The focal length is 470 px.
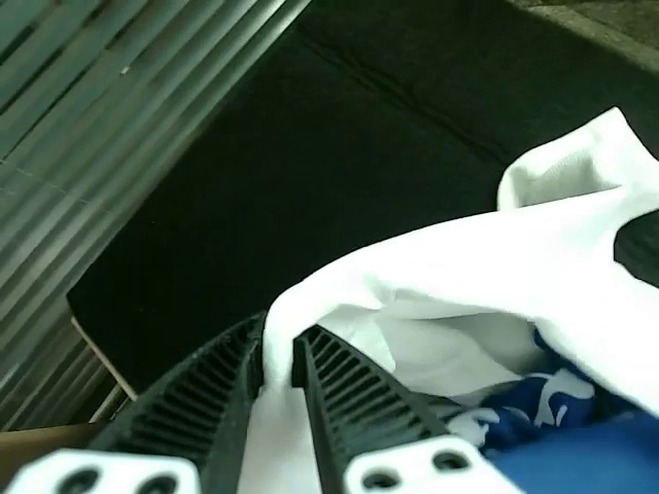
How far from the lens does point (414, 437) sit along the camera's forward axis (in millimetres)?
81

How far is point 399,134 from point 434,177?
45 millimetres

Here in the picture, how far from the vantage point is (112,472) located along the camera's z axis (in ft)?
0.22

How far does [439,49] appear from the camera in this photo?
1.161 feet

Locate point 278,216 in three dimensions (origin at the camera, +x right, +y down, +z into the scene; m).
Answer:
(-0.030, -0.018, 0.364)

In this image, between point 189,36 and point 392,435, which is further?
point 189,36

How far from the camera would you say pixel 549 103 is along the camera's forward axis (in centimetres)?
31.1

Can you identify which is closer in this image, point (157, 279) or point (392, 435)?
point (392, 435)

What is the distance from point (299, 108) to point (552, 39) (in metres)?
0.19

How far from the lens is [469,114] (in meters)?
0.33

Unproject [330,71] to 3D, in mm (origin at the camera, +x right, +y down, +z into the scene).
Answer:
(10, -138, 387)

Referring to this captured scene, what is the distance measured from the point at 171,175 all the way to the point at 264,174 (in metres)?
0.09

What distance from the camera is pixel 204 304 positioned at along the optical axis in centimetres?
36.5

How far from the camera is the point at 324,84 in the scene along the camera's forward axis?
0.38 meters

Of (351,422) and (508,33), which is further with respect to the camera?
(508,33)

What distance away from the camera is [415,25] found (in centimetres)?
36.8

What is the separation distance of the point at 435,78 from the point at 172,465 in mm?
335

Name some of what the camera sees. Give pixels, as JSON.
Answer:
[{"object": "white shirt", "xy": [494, 268]}, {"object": "blue shirt", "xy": [577, 453]}]
